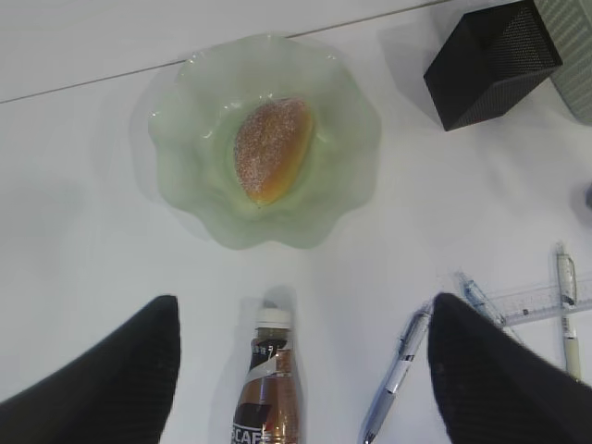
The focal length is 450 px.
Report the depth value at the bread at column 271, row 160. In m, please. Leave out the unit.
0.415

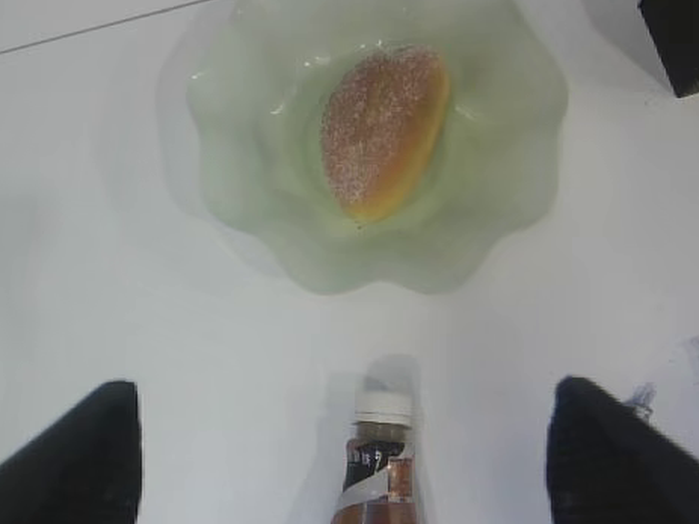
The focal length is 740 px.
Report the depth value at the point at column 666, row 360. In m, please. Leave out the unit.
0.454

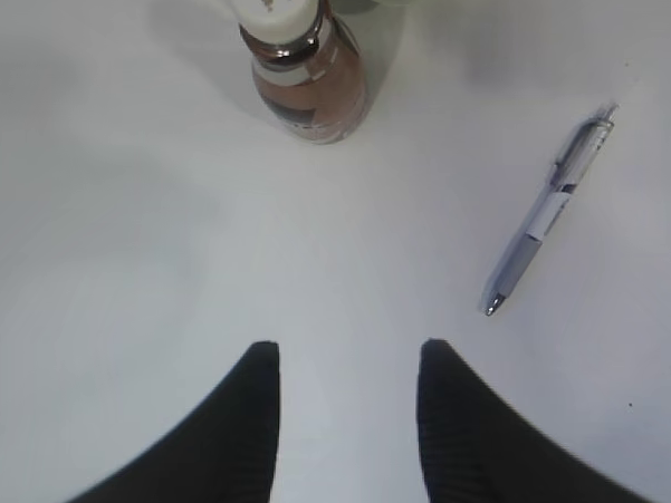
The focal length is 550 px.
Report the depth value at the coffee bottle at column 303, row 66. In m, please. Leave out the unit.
0.235

